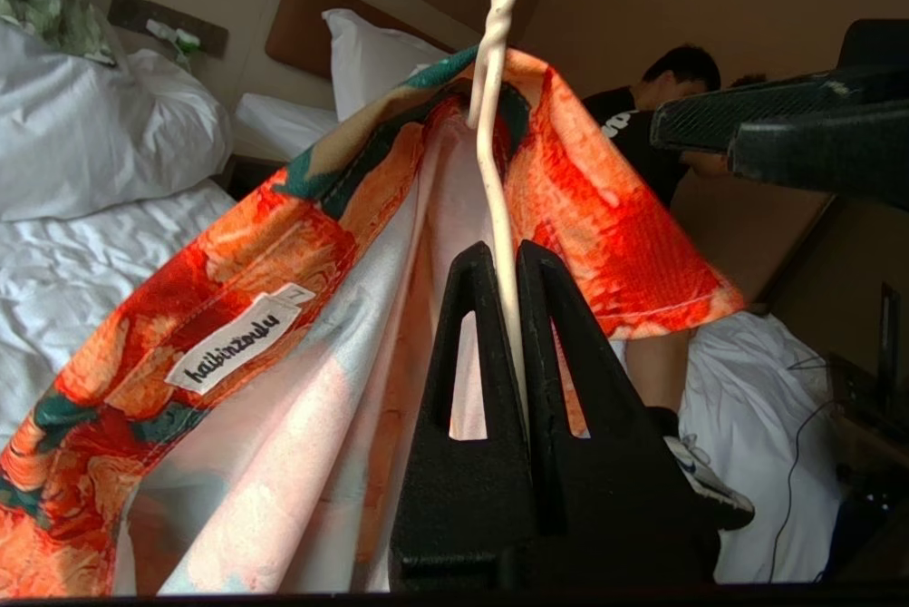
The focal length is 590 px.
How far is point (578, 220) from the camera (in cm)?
14.1
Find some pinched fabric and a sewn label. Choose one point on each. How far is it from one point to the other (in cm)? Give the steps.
Pinched fabric: at (112, 417), depth ~ 16.6 cm
Sewn label: at (241, 340), depth ~ 16.4 cm
Offset in the image plane ~ 4.4 cm
Depth offset = 16.6 - 16.4 = 0.2 cm
Distance = sqrt(offset in the image plane**2 + depth offset**2) = sqrt(4.4**2 + 0.2**2) = 4.4 cm
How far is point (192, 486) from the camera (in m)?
0.184
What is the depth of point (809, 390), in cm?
140.4
